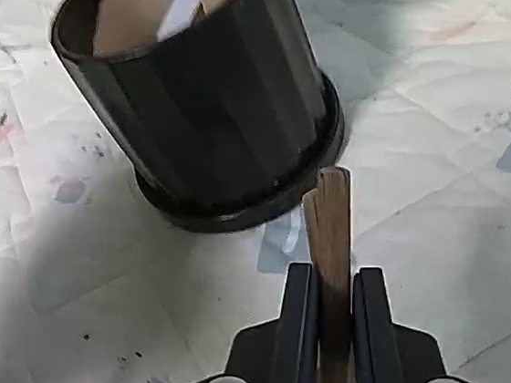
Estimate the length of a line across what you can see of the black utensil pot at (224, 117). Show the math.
Physical size ≈ 9.3 cm
Opposite edges: (113, 135), (302, 22)
Size in pixels = sqrt((302 - 113)^2 + (135 - 22)^2) = 220 px
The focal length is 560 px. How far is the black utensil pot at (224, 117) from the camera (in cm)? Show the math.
Depth = focal length * physical size / size in pixels = 560 * 9.3 / 220 = 23.7 cm
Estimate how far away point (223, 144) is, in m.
0.23
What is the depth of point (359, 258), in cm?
23.6
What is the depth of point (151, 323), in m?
0.24
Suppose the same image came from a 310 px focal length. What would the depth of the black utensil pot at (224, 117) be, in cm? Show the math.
Depth = focal length * physical size / size in pixels = 310 * 9.3 / 220 = 13.1 cm
